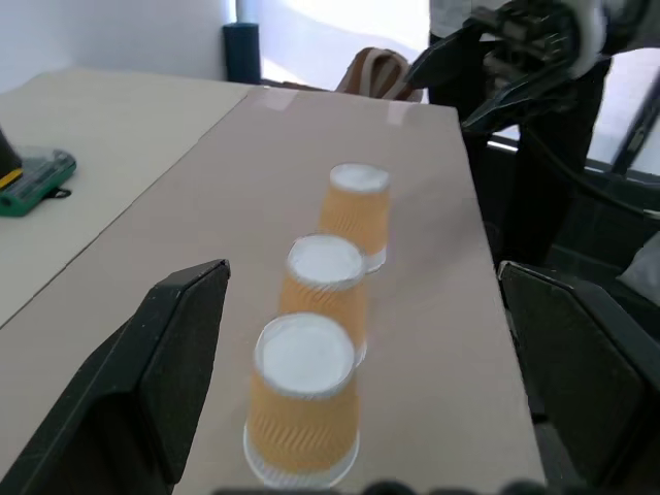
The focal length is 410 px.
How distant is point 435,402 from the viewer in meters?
0.270

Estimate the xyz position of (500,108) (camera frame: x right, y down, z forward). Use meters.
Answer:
(0.102, -0.084, 0.241)

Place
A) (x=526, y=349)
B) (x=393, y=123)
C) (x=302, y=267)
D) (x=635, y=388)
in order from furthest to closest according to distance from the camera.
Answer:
1. (x=393, y=123)
2. (x=302, y=267)
3. (x=526, y=349)
4. (x=635, y=388)

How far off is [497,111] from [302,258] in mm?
146

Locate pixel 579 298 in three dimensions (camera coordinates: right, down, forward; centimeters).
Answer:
(4.6, 0.9, 7.5)

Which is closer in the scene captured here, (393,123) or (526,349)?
(526,349)

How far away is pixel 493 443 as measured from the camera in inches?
9.80

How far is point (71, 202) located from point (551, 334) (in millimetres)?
477

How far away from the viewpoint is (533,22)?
0.795 ft

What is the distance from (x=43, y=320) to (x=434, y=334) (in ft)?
0.980

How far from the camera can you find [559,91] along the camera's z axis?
0.253m

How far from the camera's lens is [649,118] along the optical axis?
1.231m

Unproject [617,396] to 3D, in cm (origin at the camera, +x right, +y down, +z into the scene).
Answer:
(4.6, 2.3, 6.4)

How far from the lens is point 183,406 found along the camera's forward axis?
0.236ft

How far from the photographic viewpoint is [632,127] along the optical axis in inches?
49.94

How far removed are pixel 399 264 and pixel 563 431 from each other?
1.015ft

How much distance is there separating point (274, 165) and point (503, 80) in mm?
310

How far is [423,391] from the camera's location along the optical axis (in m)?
0.277

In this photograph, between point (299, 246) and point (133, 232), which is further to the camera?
point (133, 232)

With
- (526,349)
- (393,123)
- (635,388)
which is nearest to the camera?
(635,388)

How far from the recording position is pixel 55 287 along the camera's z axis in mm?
331

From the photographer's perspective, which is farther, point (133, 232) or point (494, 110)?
point (133, 232)

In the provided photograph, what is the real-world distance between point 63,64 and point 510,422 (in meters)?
0.940
